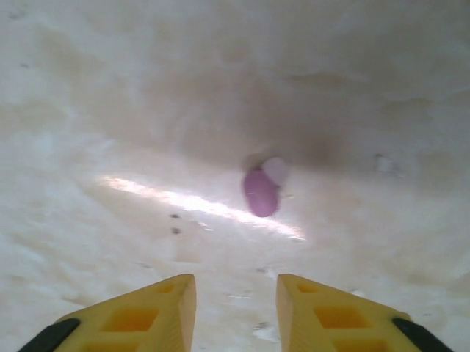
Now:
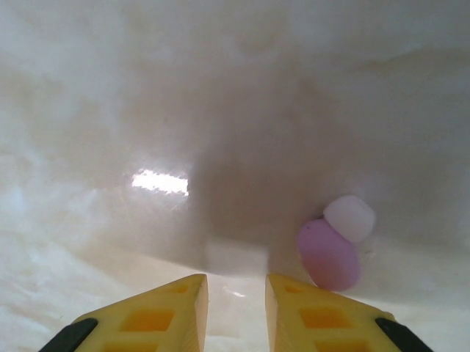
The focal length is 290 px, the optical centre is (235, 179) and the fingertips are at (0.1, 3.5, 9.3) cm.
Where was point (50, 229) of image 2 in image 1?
[67, 169]
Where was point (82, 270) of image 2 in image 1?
[86, 204]
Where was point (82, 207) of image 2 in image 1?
[97, 153]
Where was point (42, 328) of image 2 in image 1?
[38, 257]
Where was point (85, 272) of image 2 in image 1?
[88, 206]
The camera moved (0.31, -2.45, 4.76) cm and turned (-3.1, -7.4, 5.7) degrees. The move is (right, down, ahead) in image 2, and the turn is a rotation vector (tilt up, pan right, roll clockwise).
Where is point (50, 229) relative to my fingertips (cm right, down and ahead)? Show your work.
Match in image 1: (67, 169)
Lens distortion: small
With the camera's turn undone = (67, 169) rotated by (3.1, 7.4, -5.7) degrees = (113, 168)
Parallax in x = 113 - 50 = 63 px
Pixels from centre = 113 - 235 = -122 px
Depth = (focal length * move right - pixels from centre * move ahead) / parallax = (290 * 0.31 - (-122) * 4.76) / 63 = (89.9 - (-580.72)) / 63 = 670.62 / 63 = 10.6 cm
Right of the camera = (x - centre x) * depth / focal length = (50 - 235) * 10.6 / 290 = -6.8 cm
Down from the camera = (y - centre y) * depth / focal length = (229 - 179) * 10.6 / 290 = 1.8 cm
Offset = (right, down, depth) - fingertips = (-6.8, 1.8, 10.6) - (0.1, 3.5, 9.3) = (-6.9, -1.7, 1.3) cm
Between the fingers? no
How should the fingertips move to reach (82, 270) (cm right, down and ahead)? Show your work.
Match in image 1: (86, 204)
Lens distortion: small
With the camera's turn undone = (86, 204) rotated by (3.1, 7.4, -5.7) degrees = (133, 199)
Parallax in y = 199 - 270 = -71 px
Pixels from centre = 199 - 179 = 20 px
Depth = (focal length * move down - pixels from centre * move ahead) / parallax = (290 * (-2.45) - 20 * 4.76) / (-71) = (-710.5 - 95.2) / (-71) = -805.7 / (-71) = 11.3 cm
Right of the camera = (x - centre x) * depth / focal length = (82 - 235) * 11.3 / 290 = -6.0 cm
Down from the camera = (y - centre y) * depth / focal length = (270 - 179) * 11.3 / 290 = 3.5 cm
Offset = (right, down, depth) - fingertips = (-6.0, 3.5, 11.3) - (0.1, 3.5, 9.3) = (-6.1, 0.0, 2.0) cm
Between the fingers? no
